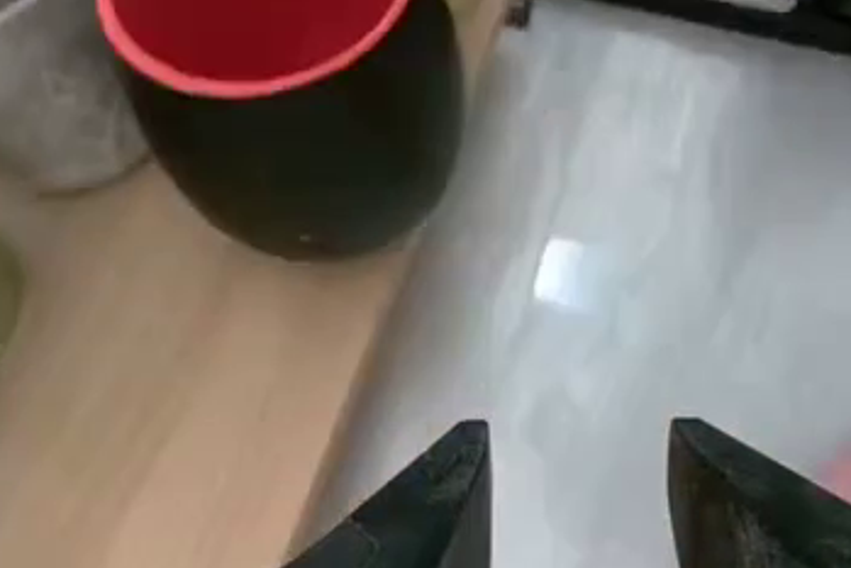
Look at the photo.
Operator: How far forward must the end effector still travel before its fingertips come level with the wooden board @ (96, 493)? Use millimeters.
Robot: 123
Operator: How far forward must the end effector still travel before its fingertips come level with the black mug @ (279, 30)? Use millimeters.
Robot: 172
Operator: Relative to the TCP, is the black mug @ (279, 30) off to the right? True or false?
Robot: False.
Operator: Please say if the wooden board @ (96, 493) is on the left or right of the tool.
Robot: left
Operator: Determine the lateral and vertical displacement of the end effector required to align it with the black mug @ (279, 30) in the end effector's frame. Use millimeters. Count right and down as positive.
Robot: (-85, -57)
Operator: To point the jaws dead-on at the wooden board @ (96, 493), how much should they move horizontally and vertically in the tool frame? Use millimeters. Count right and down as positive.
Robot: (-145, 84)
